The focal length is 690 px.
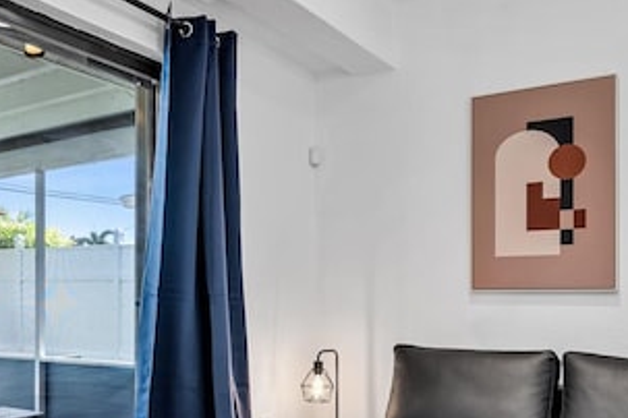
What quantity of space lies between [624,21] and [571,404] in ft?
5.72

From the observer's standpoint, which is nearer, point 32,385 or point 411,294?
point 32,385

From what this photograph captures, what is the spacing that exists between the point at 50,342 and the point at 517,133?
2.36 metres

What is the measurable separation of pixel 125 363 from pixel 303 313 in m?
1.22

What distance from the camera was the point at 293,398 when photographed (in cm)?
370

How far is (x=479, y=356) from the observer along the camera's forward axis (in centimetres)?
315

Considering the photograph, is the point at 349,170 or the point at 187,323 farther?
the point at 349,170

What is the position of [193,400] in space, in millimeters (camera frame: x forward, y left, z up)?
(2720, 493, -786)

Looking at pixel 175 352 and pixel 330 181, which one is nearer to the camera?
pixel 175 352

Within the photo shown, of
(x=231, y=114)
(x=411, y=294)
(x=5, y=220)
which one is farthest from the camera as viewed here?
(x=411, y=294)

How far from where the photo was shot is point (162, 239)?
277 cm

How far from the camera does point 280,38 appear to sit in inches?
139

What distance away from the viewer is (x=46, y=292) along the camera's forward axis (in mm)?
2532

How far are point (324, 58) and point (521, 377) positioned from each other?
1897 mm

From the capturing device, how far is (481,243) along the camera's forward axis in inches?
137

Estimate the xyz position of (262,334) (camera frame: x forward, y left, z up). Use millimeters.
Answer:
(3454, 267, -646)

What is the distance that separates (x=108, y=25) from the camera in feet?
8.88

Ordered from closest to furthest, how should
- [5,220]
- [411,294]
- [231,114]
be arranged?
[5,220] → [231,114] → [411,294]

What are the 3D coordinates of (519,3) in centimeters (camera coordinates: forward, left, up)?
(356, -99, 99)

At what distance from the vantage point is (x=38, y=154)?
2576 mm

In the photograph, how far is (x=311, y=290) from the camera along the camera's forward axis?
154 inches

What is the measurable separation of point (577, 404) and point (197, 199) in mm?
1777

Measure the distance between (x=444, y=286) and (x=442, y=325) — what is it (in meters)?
0.20
